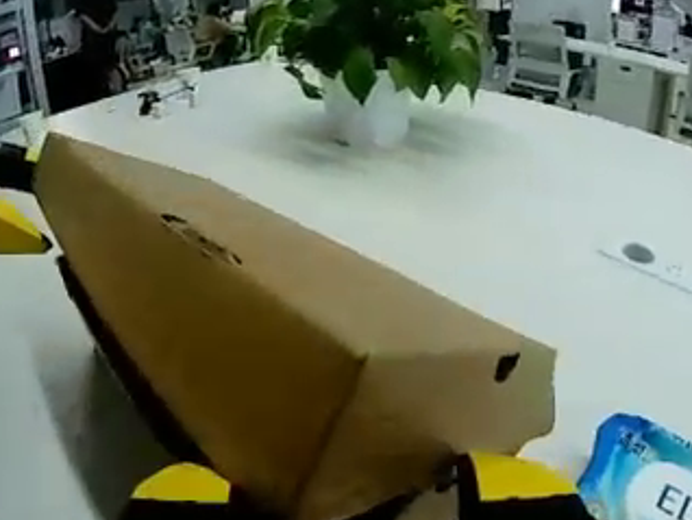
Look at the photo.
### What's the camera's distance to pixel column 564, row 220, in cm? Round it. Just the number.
49

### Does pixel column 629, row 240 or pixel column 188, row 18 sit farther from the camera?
pixel column 188, row 18

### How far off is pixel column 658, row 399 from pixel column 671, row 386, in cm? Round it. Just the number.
2

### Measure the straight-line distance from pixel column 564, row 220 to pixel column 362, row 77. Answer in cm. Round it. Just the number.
31

